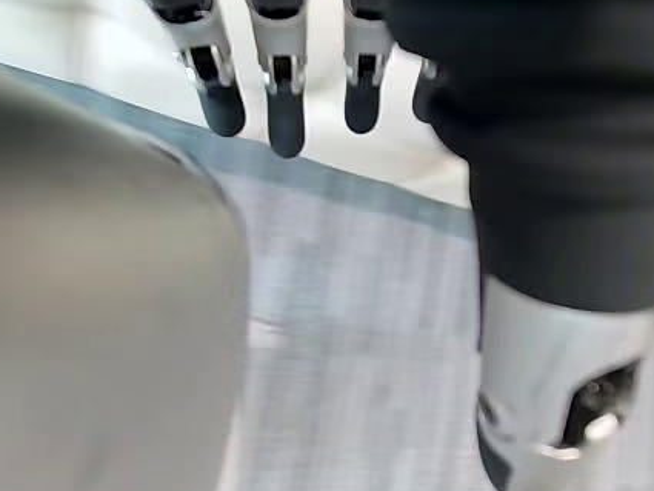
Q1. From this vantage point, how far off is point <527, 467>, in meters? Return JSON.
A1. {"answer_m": 0.080}

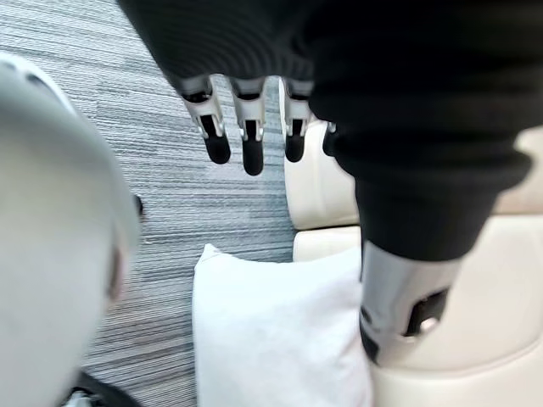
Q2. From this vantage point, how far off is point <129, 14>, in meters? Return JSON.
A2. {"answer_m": 0.060}

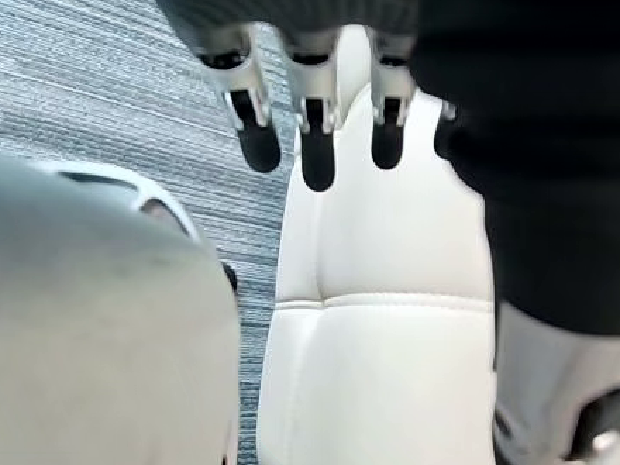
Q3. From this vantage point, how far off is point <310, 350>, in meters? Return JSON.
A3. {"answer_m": 0.393}

